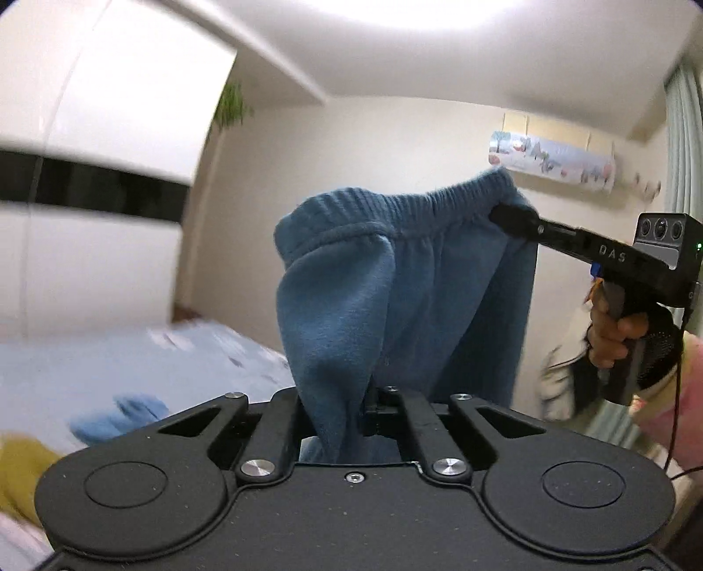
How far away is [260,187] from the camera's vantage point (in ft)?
9.76

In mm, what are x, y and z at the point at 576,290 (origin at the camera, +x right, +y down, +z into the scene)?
(1508, -10, 1882)

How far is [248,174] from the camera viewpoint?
3049 millimetres

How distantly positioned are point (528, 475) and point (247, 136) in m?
3.65

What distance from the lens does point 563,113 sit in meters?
1.61

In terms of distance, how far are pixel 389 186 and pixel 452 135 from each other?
620 mm

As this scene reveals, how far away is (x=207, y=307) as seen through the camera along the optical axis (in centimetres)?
337.9

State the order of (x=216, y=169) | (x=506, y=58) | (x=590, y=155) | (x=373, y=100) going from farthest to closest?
(x=216, y=169) > (x=373, y=100) > (x=590, y=155) > (x=506, y=58)

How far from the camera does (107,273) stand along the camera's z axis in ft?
4.75

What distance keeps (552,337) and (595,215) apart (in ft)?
2.94

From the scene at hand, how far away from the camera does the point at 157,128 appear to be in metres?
1.38

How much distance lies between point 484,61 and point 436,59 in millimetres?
316

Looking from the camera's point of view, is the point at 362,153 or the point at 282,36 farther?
the point at 362,153

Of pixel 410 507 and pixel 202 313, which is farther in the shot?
pixel 202 313

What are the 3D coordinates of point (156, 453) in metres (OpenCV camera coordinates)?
(-0.045, 0.036, 0.057)

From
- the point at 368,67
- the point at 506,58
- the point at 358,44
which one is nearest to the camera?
the point at 506,58

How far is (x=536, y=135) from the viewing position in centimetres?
167.4

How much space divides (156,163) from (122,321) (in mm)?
956

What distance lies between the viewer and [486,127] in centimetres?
201.1

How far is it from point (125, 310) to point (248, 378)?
1024 millimetres

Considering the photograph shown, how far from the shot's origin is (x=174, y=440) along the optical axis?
63mm

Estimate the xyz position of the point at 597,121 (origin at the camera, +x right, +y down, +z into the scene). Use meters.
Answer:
(1.573, -1.121, 1.484)

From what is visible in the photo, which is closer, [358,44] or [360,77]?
[358,44]
